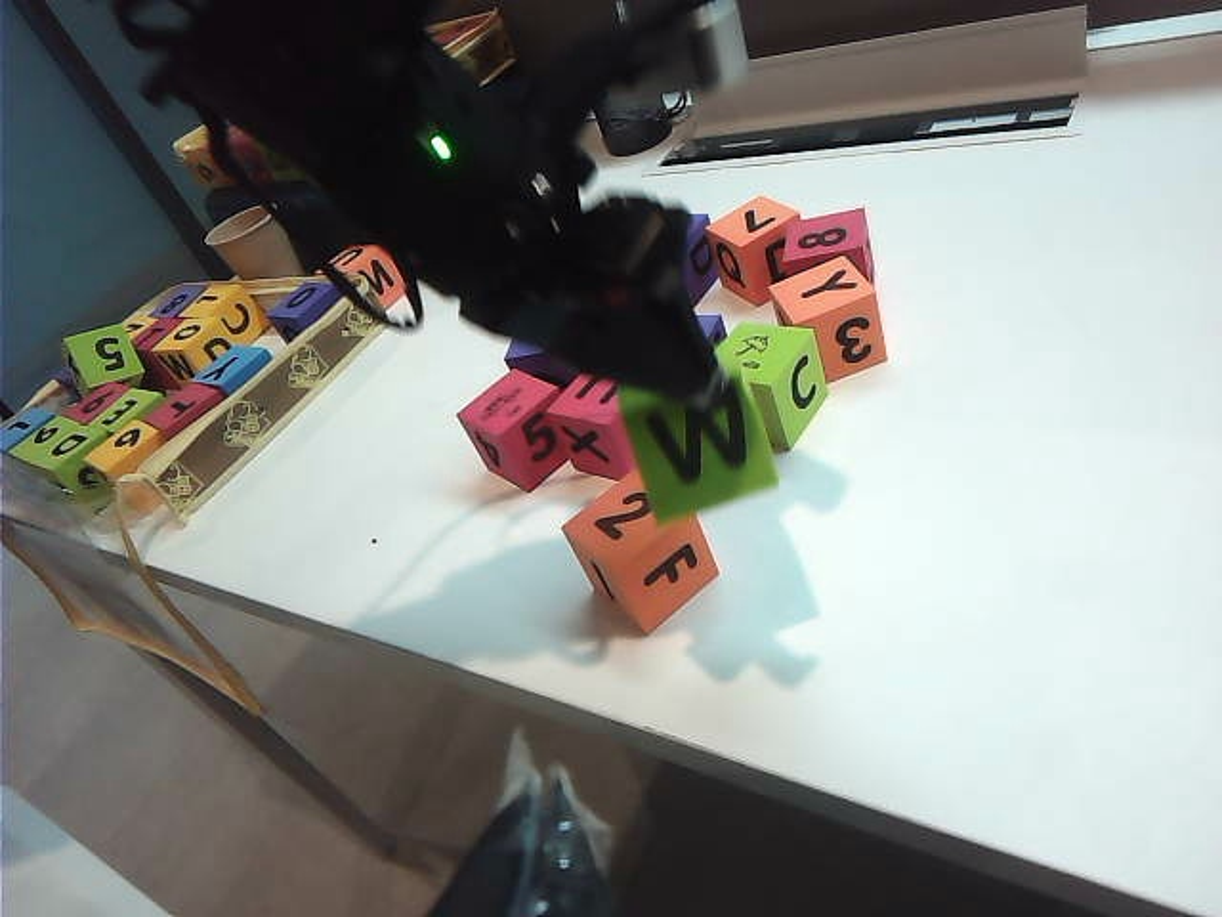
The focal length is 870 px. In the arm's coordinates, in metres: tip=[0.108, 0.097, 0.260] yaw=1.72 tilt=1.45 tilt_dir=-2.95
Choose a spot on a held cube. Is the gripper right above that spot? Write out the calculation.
Held cube: at (699, 451)
Going straight down, the gripper lands: below the picture
Offset right in the picture ~ -0.007 m
Offset up in the picture ~ 0.212 m
Picture right, in the arm's axes = (cos(yaw), sin(yaw)) = (cos(1.72), sin(1.72)) = (-0.149, 0.989)
Picture up, in the arm's axes = (-sin(yaw), cos(yaw)) = (-0.989, -0.149)
Move = offset right * picture right + offset up * picture up = -0.007 * (-0.149, 0.989) + 0.212 * (-0.989, -0.149) = (-0.209, -0.039) m
Goal = tip + move = (0.108, 0.097) + (-0.209, -0.039) = (-0.101, 0.058) m
Distance to move = sqrt((-0.209)**2 + (-0.039)**2) = 0.213 m
Lined up (within 0.02 m)? 0.213 >= 0.02, so no
